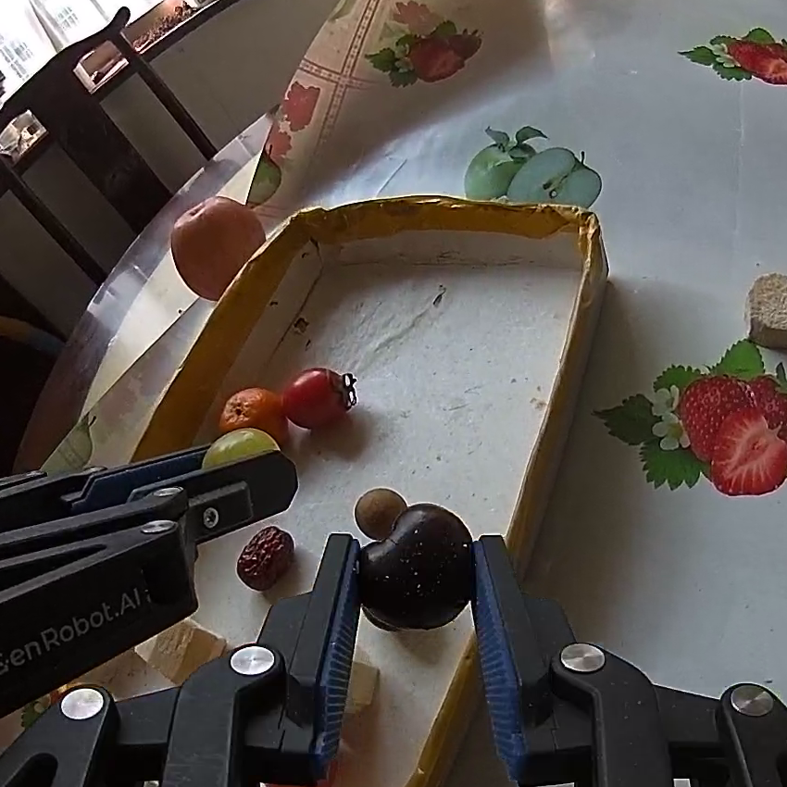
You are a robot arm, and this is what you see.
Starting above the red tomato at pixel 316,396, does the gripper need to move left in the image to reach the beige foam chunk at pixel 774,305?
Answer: No
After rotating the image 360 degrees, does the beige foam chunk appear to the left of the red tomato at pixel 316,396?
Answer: No
